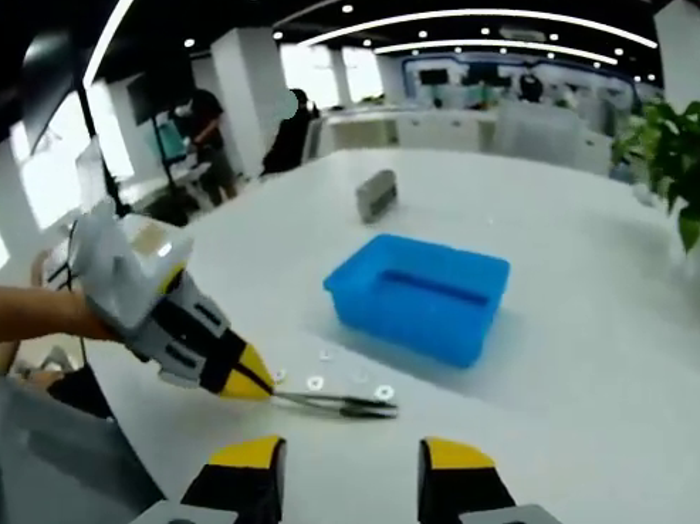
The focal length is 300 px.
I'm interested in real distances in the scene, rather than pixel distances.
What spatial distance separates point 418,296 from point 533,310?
14.0 centimetres

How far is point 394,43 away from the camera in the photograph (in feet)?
15.391

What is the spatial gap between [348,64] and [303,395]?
20.976ft

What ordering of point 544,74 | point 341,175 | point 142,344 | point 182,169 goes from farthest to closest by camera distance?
point 544,74, point 182,169, point 341,175, point 142,344

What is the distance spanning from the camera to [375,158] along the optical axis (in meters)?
1.001

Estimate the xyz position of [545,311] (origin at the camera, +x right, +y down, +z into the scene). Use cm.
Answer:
(22.6, 5.2, 29.1)

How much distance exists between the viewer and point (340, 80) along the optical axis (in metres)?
5.205

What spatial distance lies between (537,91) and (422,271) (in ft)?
17.157

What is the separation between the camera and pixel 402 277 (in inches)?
15.08

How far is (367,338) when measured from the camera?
306 mm

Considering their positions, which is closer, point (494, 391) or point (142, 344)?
point (142, 344)

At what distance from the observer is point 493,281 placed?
12.20 inches

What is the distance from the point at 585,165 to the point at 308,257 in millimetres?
1732

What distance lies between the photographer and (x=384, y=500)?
16.2 centimetres

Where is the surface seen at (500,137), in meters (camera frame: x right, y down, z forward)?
(0.742, -0.641, 1.281)

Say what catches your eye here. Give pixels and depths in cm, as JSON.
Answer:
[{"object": "tweezers", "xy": [337, 404], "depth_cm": 24.3}]

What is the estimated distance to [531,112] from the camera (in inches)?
45.65

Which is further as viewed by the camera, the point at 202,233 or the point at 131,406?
the point at 202,233
